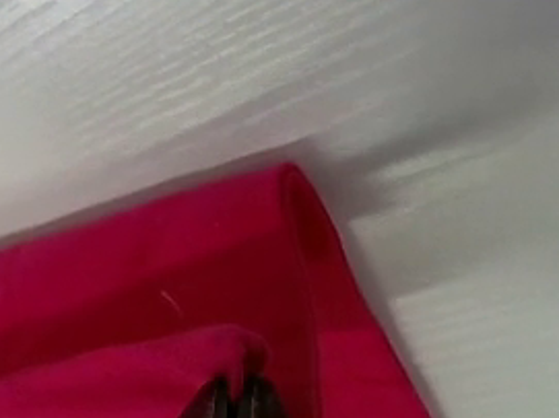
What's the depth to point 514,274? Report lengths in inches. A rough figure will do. 7 in.
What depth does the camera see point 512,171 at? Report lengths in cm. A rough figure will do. 16 cm.
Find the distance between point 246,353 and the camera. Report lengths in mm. 174 mm.
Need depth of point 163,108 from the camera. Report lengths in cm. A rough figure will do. 17 cm.
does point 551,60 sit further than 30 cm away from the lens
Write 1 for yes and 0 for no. 0
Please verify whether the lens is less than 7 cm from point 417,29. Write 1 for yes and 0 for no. 0
